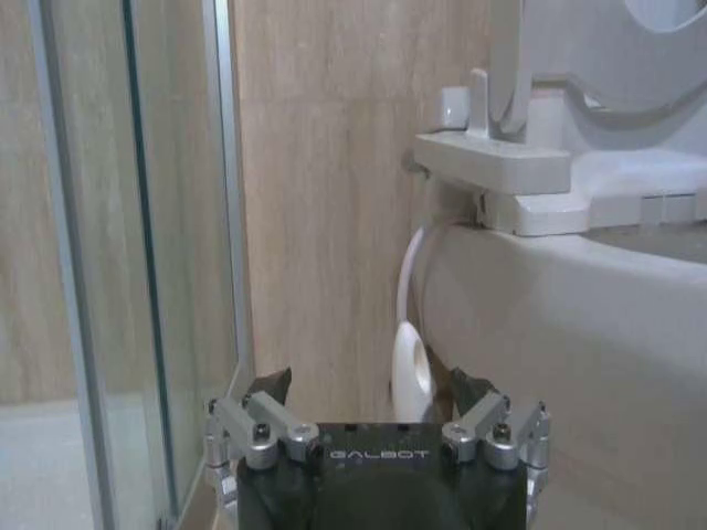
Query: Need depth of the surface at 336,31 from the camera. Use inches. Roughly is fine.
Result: About 28 inches.
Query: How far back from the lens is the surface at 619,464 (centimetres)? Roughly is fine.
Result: Estimated at 32 centimetres.
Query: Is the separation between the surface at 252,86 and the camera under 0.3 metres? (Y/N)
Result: N
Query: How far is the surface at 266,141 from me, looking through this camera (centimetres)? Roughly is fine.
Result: I'd say 71 centimetres.
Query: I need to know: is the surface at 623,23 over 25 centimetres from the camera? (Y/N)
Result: Y
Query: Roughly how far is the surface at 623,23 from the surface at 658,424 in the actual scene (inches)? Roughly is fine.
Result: It's about 14 inches.
